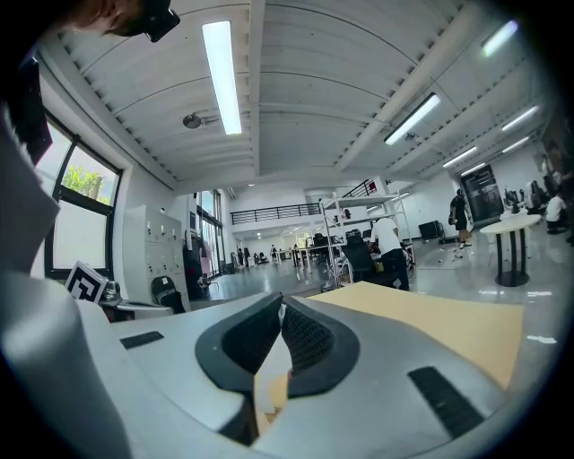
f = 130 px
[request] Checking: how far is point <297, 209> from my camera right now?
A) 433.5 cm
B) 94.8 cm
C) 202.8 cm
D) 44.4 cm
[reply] A)
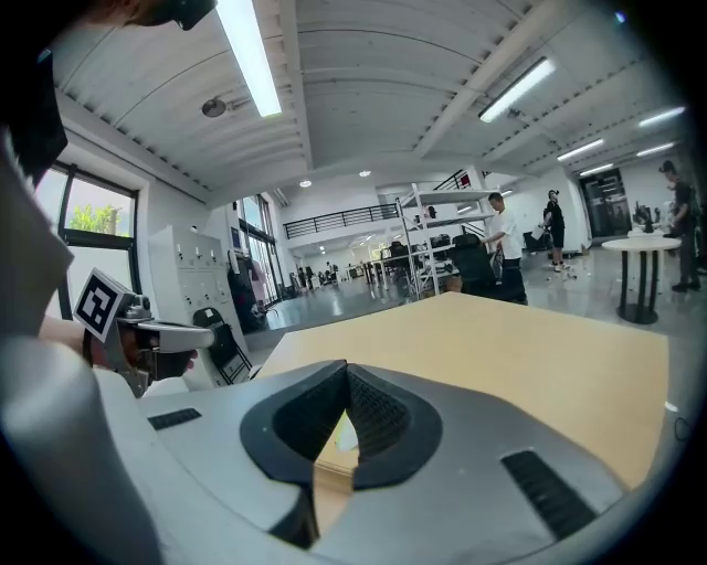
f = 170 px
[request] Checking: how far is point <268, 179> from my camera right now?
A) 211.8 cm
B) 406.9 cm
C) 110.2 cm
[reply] A)
